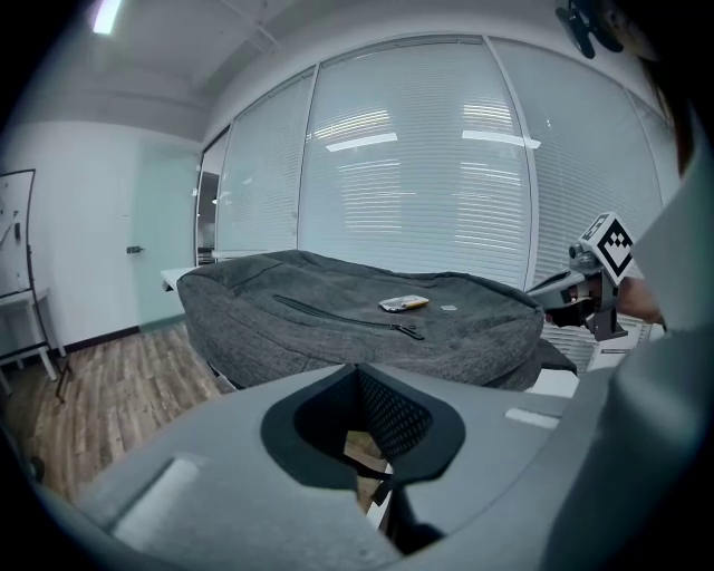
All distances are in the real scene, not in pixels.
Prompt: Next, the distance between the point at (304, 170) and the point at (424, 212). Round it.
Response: ~72 cm

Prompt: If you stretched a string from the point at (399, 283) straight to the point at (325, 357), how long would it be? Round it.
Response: Straight line: 26 cm.

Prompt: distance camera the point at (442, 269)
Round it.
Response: I'd estimate 65 cm.

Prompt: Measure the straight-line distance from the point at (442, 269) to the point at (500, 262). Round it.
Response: Estimated: 24 cm.

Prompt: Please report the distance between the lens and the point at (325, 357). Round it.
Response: 12 cm, roughly.

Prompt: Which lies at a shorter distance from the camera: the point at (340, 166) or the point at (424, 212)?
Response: That's the point at (424, 212).

